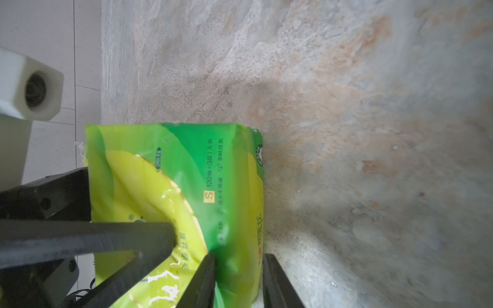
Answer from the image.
pointing line of jaws within 2 cm of the green pack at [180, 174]
Yes or no?
No

The green pack: how far in front of the fingers, along the direction the hand points in cm?
2.9 cm

